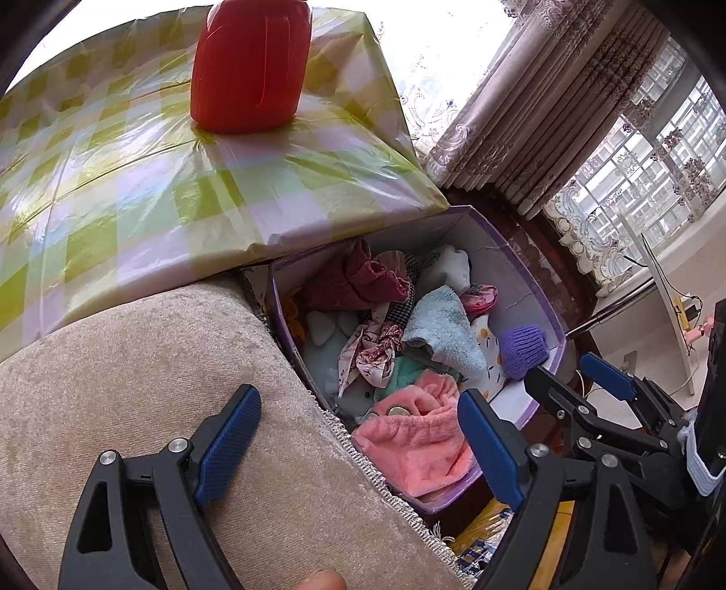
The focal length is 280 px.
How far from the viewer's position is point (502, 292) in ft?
1.231

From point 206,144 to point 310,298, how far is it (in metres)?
0.204

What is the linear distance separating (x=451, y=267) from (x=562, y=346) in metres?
0.188

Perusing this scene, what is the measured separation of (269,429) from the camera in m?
0.101

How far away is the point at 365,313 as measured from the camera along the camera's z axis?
0.302 m

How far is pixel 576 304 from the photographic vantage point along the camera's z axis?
1525 millimetres

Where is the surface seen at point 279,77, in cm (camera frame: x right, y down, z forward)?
(-6.9, -20.6, 17.3)

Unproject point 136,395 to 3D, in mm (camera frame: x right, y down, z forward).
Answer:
(-89, 33, 83)

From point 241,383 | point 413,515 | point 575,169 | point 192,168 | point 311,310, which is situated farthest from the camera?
point 575,169

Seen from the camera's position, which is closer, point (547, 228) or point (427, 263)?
point (427, 263)

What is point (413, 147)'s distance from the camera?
31.5cm

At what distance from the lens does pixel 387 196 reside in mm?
255

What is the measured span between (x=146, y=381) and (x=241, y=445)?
0.050 m

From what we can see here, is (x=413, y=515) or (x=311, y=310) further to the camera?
(x=311, y=310)

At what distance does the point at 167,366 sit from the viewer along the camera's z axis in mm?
98

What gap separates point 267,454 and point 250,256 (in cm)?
14.2

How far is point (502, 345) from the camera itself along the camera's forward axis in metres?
0.337

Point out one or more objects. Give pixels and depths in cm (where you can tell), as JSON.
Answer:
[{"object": "pink fluffy towel", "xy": [418, 445], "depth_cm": 21.8}, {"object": "purple knit sock", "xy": [522, 347], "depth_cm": 31.3}, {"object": "beige cushion", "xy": [136, 386], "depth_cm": 8.5}, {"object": "light blue towel", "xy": [445, 331], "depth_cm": 26.0}, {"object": "purple-rimmed box", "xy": [531, 268]}, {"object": "red bottle", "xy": [250, 64]}]
